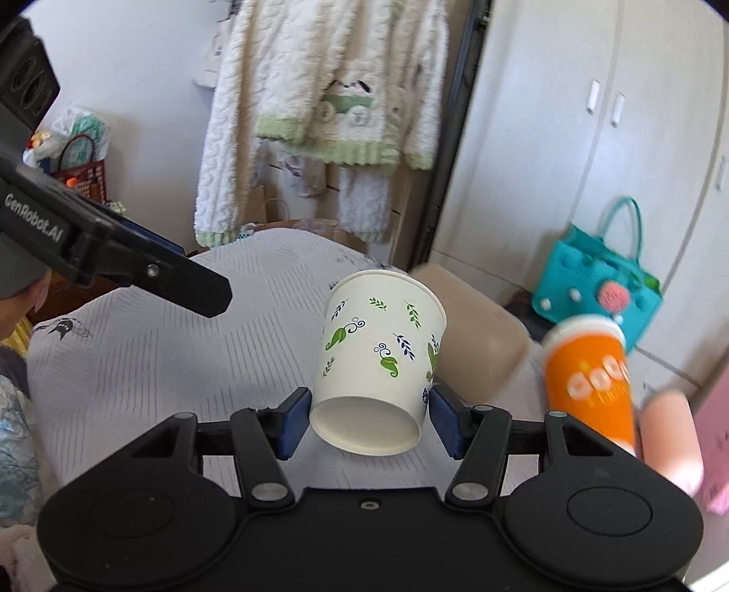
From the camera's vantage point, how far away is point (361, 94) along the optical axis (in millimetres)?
595

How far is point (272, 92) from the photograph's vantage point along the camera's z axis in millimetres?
546

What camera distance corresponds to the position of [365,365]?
12.8cm

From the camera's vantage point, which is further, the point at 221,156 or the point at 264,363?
the point at 221,156

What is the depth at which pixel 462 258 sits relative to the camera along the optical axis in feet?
3.176

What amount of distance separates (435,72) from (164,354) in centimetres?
88.4

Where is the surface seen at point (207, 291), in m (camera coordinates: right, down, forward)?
(-0.065, -0.010, 0.125)

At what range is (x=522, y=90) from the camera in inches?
26.24

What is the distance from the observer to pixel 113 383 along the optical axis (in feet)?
0.646

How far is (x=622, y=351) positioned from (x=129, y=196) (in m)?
1.454

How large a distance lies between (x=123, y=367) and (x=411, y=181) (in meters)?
1.035

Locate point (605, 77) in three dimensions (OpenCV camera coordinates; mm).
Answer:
(599, -607, 529)

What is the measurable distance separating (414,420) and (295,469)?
4.14 inches

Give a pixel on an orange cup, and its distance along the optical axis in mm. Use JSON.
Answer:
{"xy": [588, 378], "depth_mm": 216}

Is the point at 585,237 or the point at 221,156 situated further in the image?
the point at 221,156

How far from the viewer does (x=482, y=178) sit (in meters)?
0.837

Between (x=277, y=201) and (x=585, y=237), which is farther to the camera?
(x=277, y=201)

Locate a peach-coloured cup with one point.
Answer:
(670, 437)

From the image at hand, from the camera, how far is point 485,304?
24.7cm
